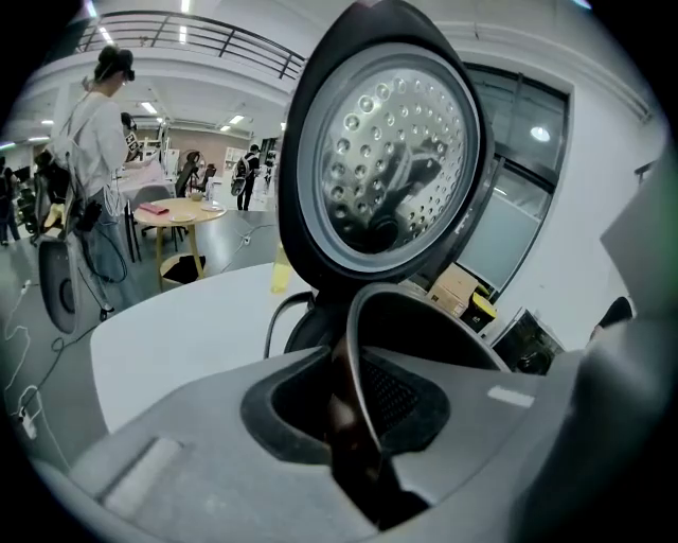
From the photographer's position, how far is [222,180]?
541.6cm

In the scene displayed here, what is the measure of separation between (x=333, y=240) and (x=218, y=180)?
26.462 feet

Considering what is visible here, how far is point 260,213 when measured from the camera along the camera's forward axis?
3376 millimetres

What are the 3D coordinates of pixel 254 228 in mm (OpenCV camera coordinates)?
(-1420, -705, 2552)

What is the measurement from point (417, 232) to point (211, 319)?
16.47 inches

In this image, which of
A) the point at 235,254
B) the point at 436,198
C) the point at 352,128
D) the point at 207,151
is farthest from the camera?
the point at 207,151

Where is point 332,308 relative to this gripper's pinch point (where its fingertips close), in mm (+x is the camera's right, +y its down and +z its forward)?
(-13, -12, 59)

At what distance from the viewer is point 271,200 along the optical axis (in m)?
4.165

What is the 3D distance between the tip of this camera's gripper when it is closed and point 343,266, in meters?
0.073

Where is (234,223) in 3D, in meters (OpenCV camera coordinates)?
(-1.801, -0.811, 2.488)

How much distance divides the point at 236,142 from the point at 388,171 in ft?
27.257

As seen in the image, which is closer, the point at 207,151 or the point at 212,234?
the point at 212,234

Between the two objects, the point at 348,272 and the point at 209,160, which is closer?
the point at 348,272

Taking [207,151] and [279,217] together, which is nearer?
[279,217]

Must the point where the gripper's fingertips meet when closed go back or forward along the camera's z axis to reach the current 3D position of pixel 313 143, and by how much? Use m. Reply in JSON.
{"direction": "back", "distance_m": 0.029}

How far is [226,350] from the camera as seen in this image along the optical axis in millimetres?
249

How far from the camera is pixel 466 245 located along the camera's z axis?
2.090 metres

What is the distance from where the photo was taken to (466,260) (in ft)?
6.979

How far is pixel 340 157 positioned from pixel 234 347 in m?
0.346

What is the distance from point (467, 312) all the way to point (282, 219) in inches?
96.11

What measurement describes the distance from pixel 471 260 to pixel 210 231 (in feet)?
13.188

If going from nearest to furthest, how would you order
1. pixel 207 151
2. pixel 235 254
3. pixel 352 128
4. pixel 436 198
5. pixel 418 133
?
pixel 352 128 → pixel 418 133 → pixel 436 198 → pixel 235 254 → pixel 207 151

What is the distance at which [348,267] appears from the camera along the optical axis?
0.161m

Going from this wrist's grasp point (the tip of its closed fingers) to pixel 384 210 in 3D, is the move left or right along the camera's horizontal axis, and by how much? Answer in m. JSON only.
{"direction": "right", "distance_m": 0.039}

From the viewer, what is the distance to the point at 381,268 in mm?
194

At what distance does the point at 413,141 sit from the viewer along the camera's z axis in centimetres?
10.3

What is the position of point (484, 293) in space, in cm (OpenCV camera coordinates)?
(234.6, 38.2, 199.8)
